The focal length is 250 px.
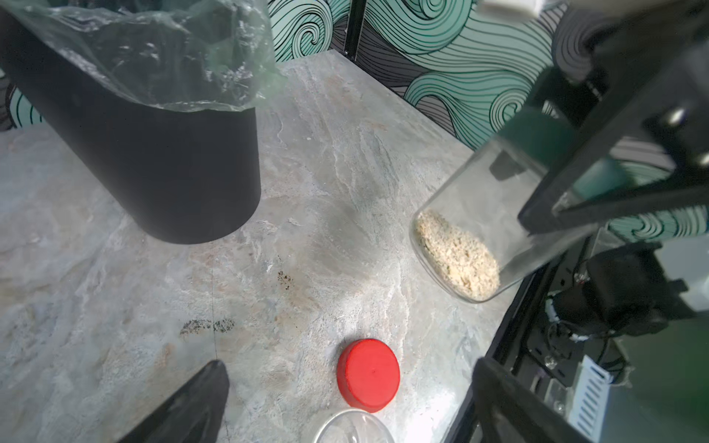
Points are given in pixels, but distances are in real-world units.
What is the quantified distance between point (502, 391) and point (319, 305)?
0.914ft

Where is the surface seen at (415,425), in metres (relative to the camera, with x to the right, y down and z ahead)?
(0.076, 0.216, 0.287)

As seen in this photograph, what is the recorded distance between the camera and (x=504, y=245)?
17.3 centimetres

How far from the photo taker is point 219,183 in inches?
11.07

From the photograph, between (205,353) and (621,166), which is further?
(205,353)

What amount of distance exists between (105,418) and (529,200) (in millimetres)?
399

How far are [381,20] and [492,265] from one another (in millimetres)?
749

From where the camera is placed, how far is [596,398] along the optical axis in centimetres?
33.6

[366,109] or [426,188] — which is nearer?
[426,188]

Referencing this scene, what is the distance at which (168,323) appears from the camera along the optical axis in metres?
0.289

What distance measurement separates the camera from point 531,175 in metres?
0.149

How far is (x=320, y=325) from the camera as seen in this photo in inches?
12.73

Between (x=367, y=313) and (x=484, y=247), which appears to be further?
(x=367, y=313)

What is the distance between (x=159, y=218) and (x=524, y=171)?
0.357 meters

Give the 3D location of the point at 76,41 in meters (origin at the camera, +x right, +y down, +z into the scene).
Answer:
(-0.156, -0.099, 0.142)

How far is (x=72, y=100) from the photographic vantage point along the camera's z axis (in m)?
0.169

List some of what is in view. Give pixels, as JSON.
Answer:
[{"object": "held jar", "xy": [472, 214]}]

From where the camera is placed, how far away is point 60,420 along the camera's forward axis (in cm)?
23.0
